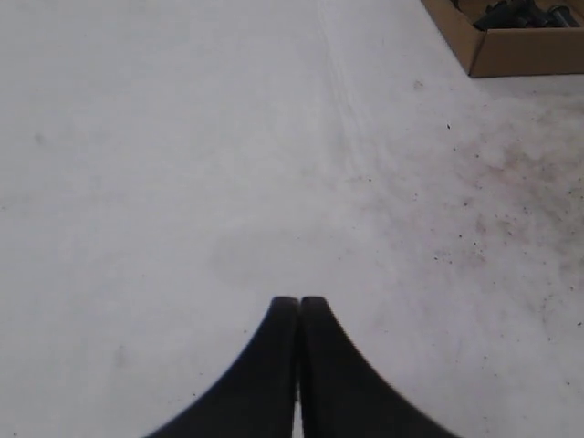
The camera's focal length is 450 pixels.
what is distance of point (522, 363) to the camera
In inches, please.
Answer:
It's 8.1 inches away.
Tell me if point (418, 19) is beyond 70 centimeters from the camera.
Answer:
No.
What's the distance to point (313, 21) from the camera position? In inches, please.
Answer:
Maybe 16.6 inches.
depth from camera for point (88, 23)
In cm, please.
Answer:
Approximately 41.0 centimeters.
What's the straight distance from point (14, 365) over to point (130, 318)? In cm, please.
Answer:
Just about 5.1 centimeters.
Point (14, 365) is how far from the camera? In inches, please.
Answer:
Roughly 7.9 inches.
